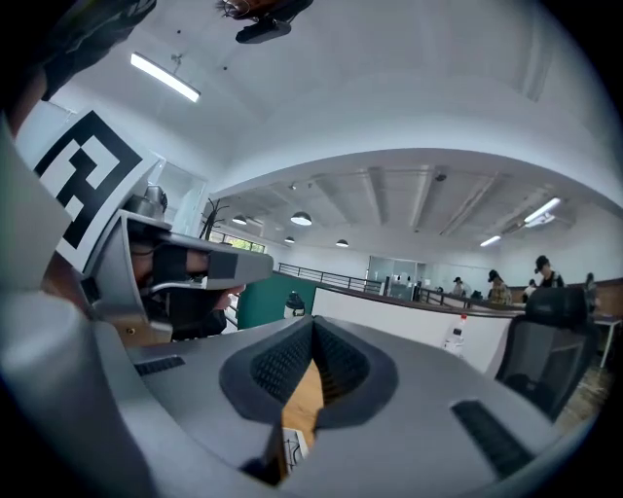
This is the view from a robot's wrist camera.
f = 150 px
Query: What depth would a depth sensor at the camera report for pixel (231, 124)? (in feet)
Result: 7.4 feet
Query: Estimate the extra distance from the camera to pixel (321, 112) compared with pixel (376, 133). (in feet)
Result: 1.6 feet
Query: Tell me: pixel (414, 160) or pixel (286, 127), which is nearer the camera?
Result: Pixel (414, 160)
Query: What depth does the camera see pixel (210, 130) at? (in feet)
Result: 7.3 feet
